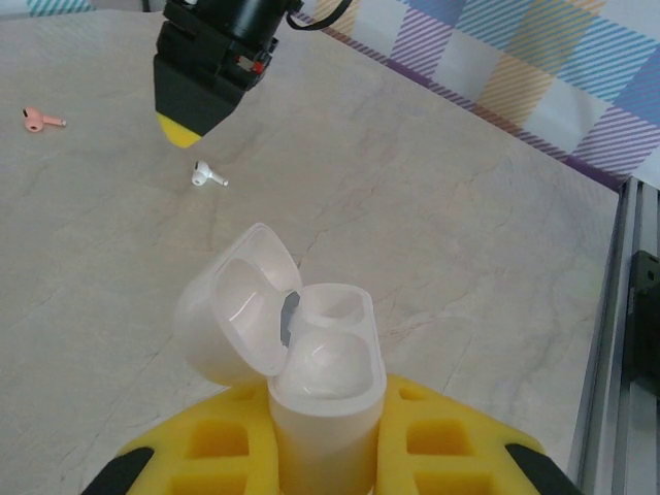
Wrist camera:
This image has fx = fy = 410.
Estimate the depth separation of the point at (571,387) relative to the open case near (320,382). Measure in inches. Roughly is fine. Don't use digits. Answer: ten inches
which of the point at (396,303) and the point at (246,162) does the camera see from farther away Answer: the point at (246,162)
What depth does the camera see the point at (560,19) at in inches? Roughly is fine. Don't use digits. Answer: twenty-two inches
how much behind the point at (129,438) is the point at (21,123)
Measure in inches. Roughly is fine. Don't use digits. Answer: six inches
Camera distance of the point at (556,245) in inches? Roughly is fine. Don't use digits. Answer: seventeen inches
